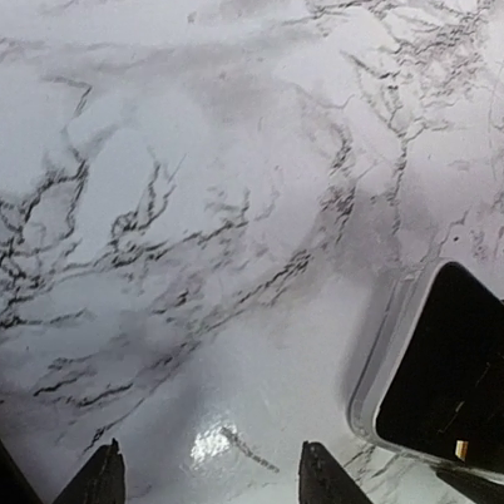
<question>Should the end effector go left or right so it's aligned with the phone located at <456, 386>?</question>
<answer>right</answer>
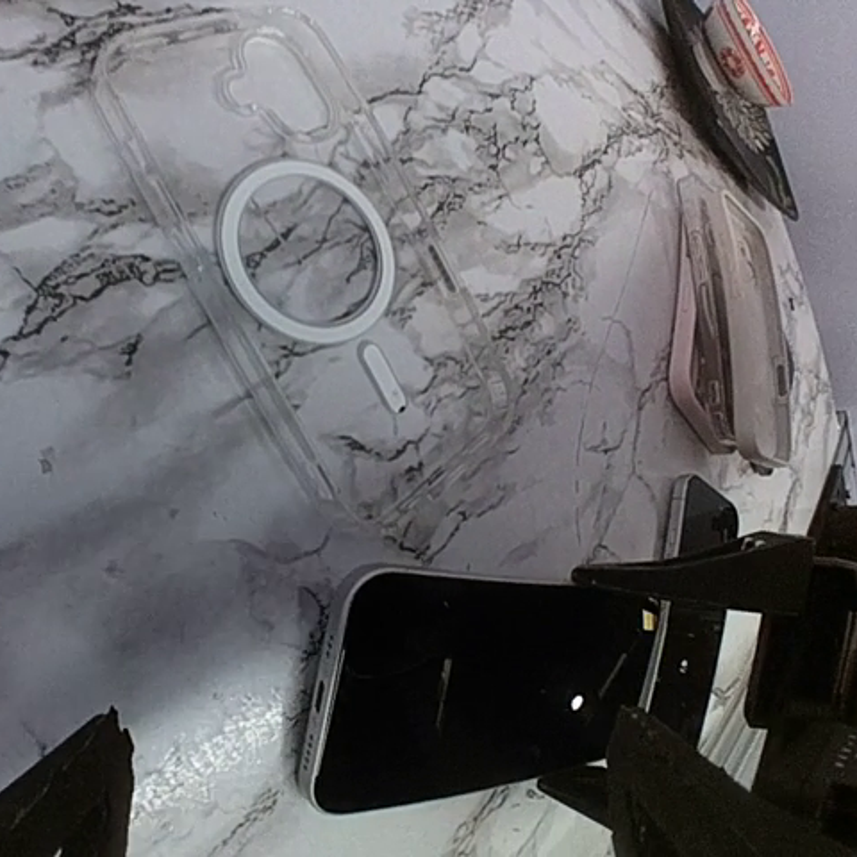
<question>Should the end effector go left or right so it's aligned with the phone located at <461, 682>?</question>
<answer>right</answer>
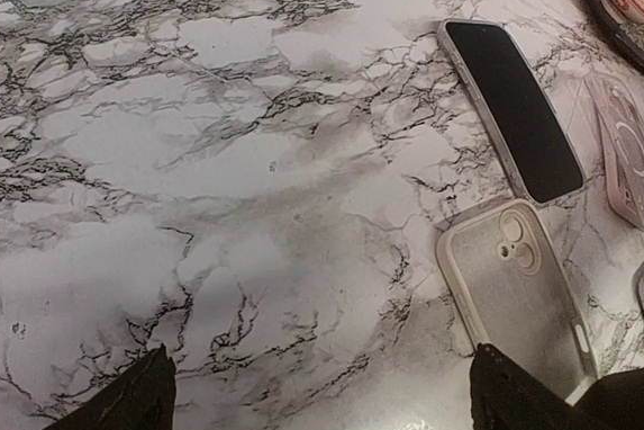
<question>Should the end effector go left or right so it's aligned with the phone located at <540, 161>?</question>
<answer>right</answer>
